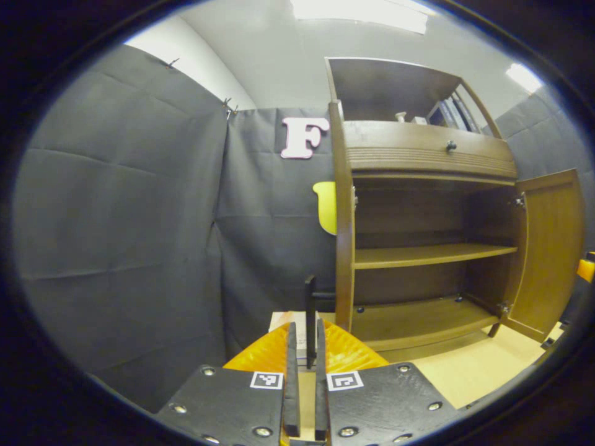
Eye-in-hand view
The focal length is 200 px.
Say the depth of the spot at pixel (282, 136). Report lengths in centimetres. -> 113.5
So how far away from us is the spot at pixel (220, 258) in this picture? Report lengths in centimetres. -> 101.0
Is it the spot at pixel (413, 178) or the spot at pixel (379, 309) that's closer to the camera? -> spot at pixel (413, 178)
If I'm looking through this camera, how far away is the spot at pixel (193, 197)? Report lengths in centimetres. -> 83.8
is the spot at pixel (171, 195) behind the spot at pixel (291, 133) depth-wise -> Nope.
